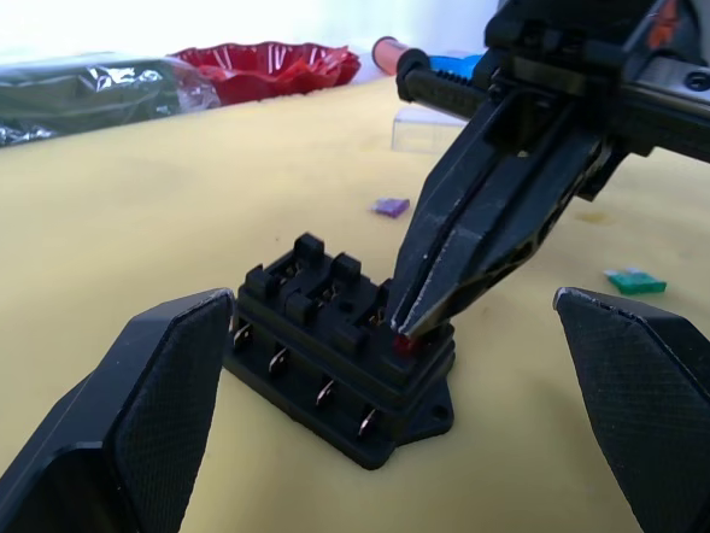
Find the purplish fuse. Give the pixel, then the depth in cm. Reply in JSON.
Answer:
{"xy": [391, 205], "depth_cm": 26.8}

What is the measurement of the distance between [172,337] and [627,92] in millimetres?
114

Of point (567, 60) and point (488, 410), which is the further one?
point (488, 410)

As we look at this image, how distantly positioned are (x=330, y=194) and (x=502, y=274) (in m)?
0.185

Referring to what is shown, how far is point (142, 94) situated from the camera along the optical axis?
1.454ft

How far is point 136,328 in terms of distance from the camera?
0.242 feet

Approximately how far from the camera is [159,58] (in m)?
0.451

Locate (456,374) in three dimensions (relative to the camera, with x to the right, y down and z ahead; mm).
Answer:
(34, 36, 159)

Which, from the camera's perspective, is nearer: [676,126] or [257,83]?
[676,126]

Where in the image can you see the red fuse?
(405, 339)

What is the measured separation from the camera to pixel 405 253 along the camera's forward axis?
4.89 inches

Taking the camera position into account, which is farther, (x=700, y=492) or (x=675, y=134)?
(x=675, y=134)

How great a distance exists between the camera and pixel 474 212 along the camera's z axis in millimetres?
115

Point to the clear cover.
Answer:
[428, 130]

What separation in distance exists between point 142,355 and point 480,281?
7.8 cm

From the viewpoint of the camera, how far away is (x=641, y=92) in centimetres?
11.1

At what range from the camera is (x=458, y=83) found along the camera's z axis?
0.159 metres

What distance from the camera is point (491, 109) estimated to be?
5.13 inches

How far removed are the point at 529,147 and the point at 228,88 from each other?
0.443 metres

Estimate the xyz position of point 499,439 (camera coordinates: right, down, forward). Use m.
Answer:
(0.042, 0.050, 0.138)
